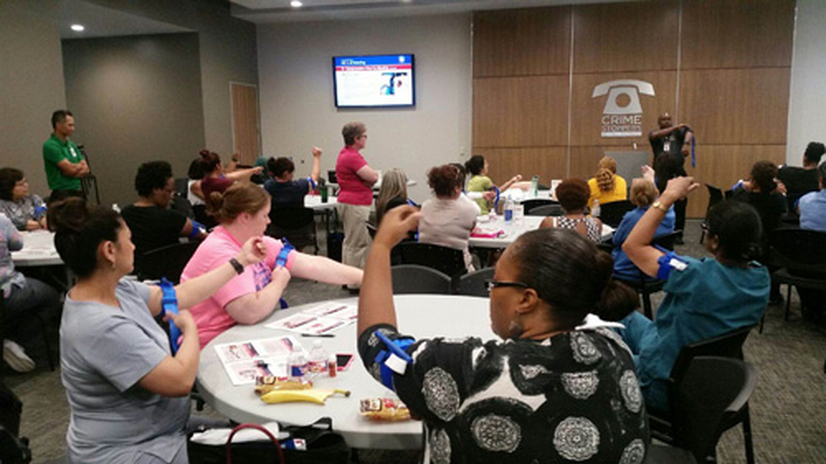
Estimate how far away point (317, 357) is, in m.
1.99
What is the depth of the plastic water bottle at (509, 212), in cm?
534.4
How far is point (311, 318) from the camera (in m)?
2.58
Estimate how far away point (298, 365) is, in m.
1.92
